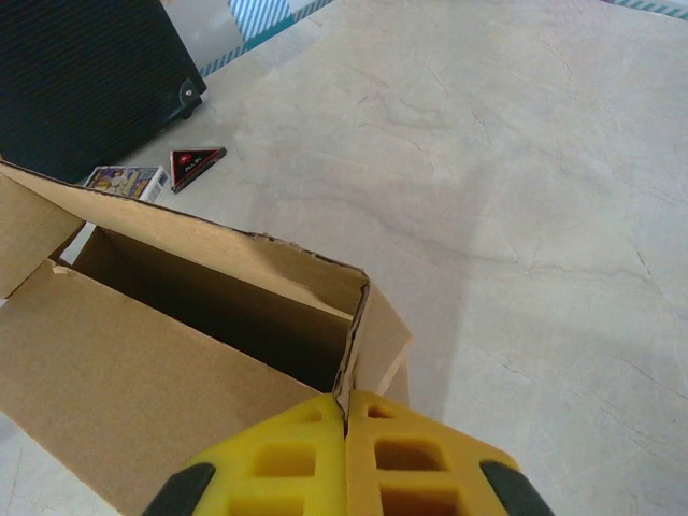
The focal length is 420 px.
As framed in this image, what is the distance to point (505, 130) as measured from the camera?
1.197ft

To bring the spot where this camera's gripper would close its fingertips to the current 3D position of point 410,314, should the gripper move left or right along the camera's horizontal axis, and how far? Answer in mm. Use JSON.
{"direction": "right", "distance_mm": 47}

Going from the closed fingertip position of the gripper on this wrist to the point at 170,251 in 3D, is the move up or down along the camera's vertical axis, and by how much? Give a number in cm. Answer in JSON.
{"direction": "up", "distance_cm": 3.8}

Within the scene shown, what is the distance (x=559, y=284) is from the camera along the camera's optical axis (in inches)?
10.75

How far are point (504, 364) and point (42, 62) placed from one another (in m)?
0.459

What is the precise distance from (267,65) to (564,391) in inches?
19.17

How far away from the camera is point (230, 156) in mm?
438

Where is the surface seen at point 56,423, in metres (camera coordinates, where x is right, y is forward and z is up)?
(-0.084, 0.124, -0.048)

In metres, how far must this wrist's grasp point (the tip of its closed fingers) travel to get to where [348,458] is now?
0.029

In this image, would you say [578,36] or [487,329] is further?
[578,36]

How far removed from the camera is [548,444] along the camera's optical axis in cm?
22.3

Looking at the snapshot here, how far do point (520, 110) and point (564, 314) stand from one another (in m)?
0.204

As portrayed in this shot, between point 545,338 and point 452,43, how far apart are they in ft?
1.156

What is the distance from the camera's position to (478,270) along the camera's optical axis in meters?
0.293

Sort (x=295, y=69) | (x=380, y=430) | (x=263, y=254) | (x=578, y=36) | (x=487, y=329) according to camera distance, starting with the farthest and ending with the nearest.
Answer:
(x=295, y=69)
(x=578, y=36)
(x=487, y=329)
(x=263, y=254)
(x=380, y=430)

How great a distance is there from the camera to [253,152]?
433mm

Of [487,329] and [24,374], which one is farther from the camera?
[487,329]

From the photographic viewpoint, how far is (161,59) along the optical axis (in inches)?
17.23

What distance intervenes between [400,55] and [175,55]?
0.800ft

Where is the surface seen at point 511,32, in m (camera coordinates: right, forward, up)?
(0.184, 0.447, 0.242)

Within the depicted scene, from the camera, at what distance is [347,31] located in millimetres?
532

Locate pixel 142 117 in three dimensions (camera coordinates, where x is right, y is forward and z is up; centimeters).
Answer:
(-21.6, 46.1, 15.6)

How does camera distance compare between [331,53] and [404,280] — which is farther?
[331,53]

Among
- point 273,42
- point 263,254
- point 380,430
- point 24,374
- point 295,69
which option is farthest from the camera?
point 273,42

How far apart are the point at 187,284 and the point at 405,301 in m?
0.161

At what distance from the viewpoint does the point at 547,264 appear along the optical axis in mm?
283

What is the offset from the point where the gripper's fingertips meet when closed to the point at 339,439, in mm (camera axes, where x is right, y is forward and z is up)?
(-1, -23, 5)
